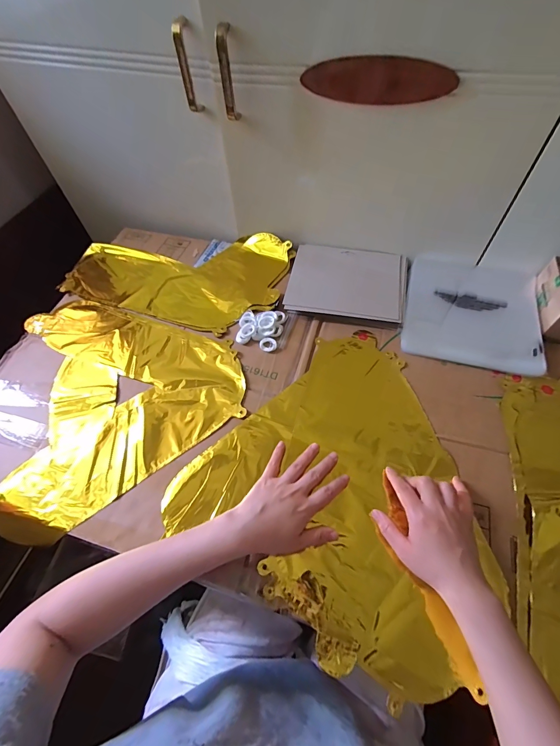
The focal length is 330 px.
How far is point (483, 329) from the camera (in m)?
0.55
